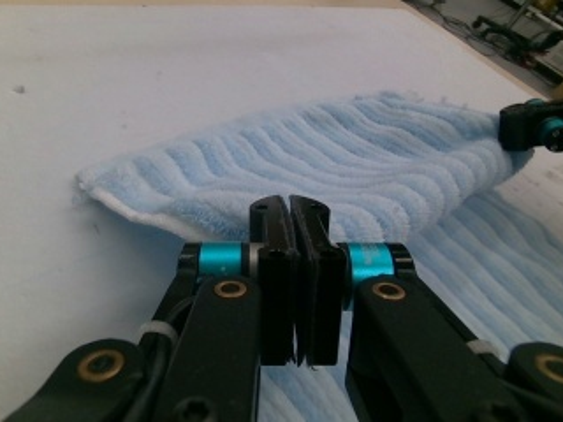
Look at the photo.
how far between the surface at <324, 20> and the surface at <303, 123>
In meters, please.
0.235 m.
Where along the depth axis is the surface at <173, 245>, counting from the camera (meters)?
0.166 m.
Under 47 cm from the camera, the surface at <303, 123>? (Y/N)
Y.
